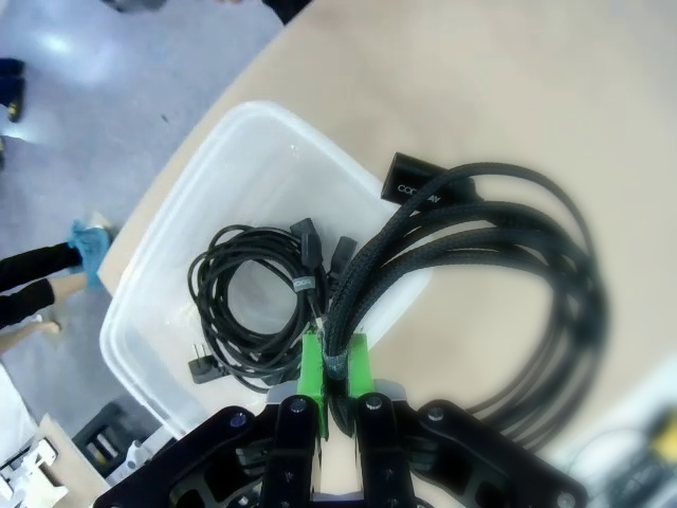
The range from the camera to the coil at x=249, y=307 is 428 mm.
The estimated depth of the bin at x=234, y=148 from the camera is 318 mm.
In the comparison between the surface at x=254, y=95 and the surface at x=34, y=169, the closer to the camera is the surface at x=254, y=95.
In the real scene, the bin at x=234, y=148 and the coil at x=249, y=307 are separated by 187 mm, point to point.
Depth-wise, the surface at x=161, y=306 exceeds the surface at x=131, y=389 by 66 mm.
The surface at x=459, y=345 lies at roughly 396 mm from the camera.
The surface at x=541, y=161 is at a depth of 342 mm.
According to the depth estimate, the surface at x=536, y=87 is 327 mm from the camera.
